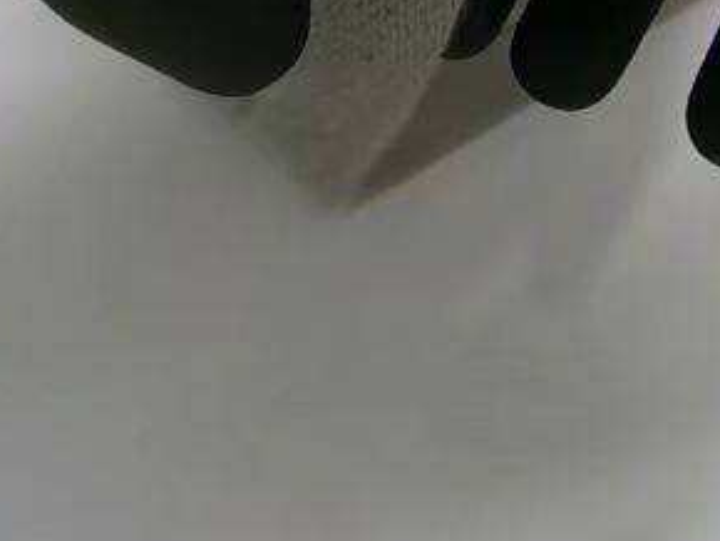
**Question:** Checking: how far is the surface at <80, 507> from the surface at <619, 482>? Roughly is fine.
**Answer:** It's about 10 cm.

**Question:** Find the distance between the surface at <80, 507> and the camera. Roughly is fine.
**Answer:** Depth: 19 cm.

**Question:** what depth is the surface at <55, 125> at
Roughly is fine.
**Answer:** The camera is 19 cm from the surface at <55, 125>.

